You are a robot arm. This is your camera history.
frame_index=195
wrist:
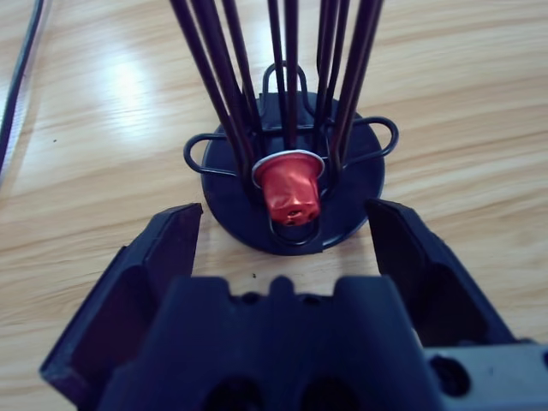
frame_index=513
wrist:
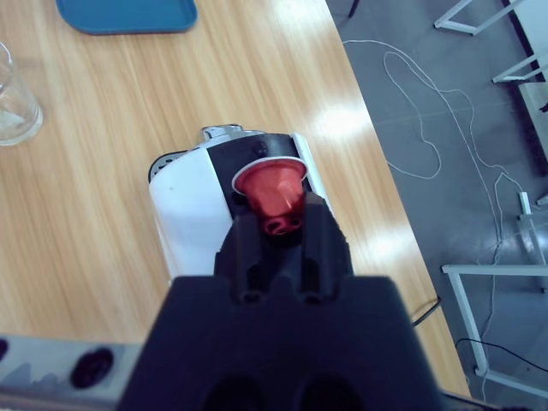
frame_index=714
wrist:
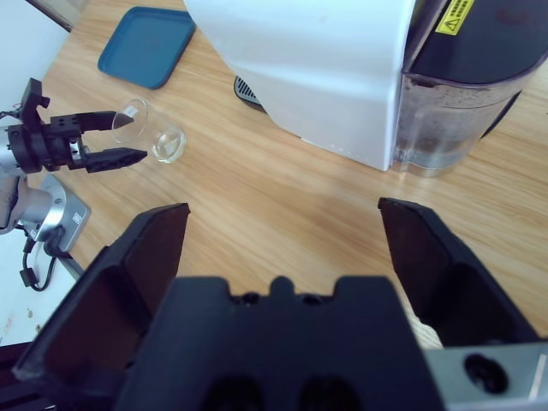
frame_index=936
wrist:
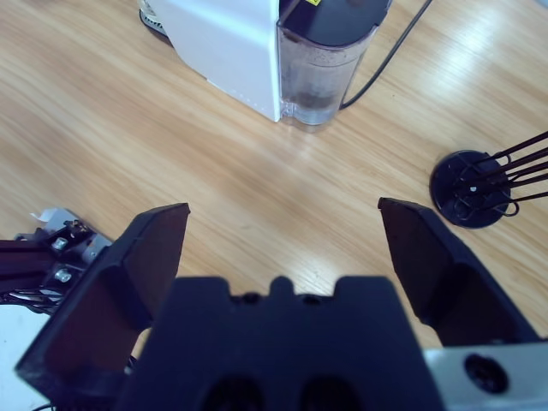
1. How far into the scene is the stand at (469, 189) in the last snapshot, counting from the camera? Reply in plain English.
The stand at (469, 189) in the last snapshot has a depth from the camera of 347 millimeters.
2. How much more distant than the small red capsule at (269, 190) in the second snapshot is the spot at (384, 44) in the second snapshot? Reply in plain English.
Depth-wise, the spot at (384, 44) in the second snapshot exceeds the small red capsule at (269, 190) in the second snapshot by 1720 millimeters.
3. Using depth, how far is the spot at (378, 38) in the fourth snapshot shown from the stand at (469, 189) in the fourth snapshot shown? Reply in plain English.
Between the spot at (378, 38) in the fourth snapshot shown and the stand at (469, 189) in the fourth snapshot shown, the distance is 262 millimeters.
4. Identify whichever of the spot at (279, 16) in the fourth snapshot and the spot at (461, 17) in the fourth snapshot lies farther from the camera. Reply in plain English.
Checking the spot at (279, 16) in the fourth snapshot against the spot at (461, 17) in the fourth snapshot, the farther from the camera turns out to be the spot at (461, 17) in the fourth snapshot.
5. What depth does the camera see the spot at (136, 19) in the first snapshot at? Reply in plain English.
The distance from the camera to the spot at (136, 19) in the first snapshot is 218 millimeters.
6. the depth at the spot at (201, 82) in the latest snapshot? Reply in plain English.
The camera is separated from the spot at (201, 82) in the latest snapshot by 381 millimeters.
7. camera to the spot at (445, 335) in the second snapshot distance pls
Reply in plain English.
The distance between the lens and the spot at (445, 335) in the second snapshot is 470 millimeters.
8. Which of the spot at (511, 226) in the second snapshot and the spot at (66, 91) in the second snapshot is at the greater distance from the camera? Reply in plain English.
Between the spot at (511, 226) in the second snapshot and the spot at (66, 91) in the second snapshot, the object deeper in the scene is the spot at (511, 226) in the second snapshot.
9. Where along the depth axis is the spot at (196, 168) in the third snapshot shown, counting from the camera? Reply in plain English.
Relative to the camera, the spot at (196, 168) in the third snapshot shown sits at a depth of 420 millimeters.
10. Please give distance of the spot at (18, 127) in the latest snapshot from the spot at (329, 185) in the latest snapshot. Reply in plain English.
The distance separating the spot at (18, 127) in the latest snapshot and the spot at (329, 185) in the latest snapshot is roughly 482 millimeters.
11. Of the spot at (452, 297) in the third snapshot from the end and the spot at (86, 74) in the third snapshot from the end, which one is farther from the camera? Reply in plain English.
Between the spot at (86, 74) in the third snapshot from the end and the spot at (452, 297) in the third snapshot from the end, the greater distance from the camera belongs to the spot at (452, 297) in the third snapshot from the end.
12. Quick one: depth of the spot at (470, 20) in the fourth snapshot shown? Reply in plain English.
The z-distance from the camera to the spot at (470, 20) in the fourth snapshot shown is 384 millimeters.
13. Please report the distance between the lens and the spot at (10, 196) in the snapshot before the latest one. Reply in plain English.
In camera coordinates, the spot at (10, 196) in the snapshot before the latest one has a depth of 411 millimeters.
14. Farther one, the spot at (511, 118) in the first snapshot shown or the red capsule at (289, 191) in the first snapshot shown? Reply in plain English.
Between the spot at (511, 118) in the first snapshot shown and the red capsule at (289, 191) in the first snapshot shown, the more distant from the lens is the spot at (511, 118) in the first snapshot shown.
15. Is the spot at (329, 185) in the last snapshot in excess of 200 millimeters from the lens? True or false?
True
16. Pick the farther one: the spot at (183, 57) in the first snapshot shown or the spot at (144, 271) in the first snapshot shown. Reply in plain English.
Measured from the camera, the farther of the spot at (183, 57) in the first snapshot shown and the spot at (144, 271) in the first snapshot shown is the spot at (183, 57) in the first snapshot shown.
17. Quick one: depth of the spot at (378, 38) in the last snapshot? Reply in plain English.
Along the camera's viewing axis, the spot at (378, 38) in the last snapshot is 383 millimeters out.
